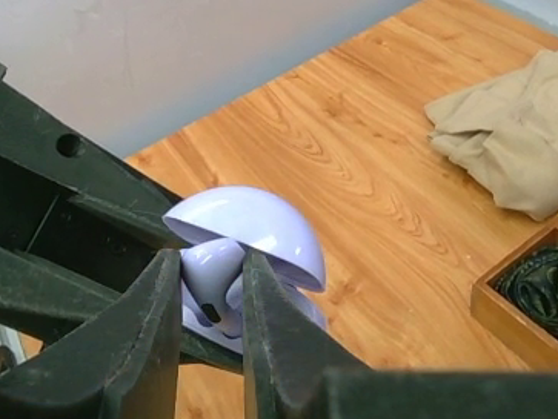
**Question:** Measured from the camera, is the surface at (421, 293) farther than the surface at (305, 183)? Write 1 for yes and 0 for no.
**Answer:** 0

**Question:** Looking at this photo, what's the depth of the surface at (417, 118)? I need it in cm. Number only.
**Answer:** 68.9

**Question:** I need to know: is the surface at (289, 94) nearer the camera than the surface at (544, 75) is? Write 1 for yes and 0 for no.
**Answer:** 0

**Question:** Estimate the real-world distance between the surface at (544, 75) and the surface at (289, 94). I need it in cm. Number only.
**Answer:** 29.2

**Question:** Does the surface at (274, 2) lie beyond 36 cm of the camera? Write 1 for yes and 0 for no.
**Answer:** 1

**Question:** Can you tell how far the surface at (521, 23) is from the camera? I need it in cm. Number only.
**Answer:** 77.3

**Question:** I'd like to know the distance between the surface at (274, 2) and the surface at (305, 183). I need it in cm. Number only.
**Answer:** 25.9

